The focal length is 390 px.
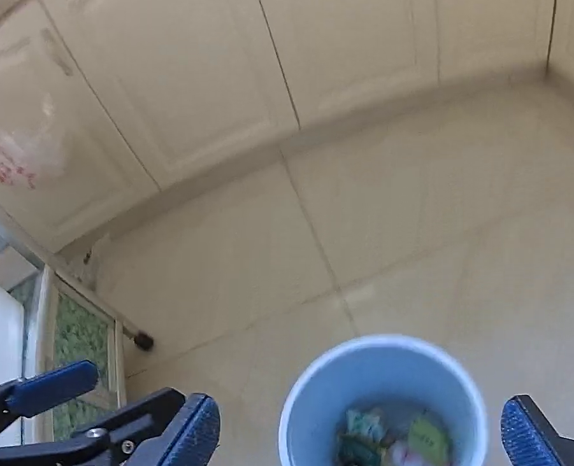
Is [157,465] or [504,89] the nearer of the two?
[157,465]

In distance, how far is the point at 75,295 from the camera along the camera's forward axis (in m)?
0.745

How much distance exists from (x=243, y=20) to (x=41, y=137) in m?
0.569

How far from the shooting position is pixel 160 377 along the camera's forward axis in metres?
0.832

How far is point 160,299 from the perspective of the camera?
0.973 m

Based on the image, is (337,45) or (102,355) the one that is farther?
(337,45)

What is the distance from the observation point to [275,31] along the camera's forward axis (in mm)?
868

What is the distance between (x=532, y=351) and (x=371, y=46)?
0.838 metres

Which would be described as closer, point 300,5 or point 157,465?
point 157,465

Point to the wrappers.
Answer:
[397,465]

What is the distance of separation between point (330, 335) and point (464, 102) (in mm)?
852

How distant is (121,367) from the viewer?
0.815 metres

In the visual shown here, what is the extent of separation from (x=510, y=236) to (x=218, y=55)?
2.633ft

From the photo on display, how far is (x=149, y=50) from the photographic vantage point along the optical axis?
0.811 meters

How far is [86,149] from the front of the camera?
93.9cm

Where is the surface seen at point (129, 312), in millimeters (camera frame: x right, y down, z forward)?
(-425, 194, 979)

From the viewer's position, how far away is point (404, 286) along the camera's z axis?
79.2 cm

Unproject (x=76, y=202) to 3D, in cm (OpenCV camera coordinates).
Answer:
(-61.9, -10.7, 103.5)
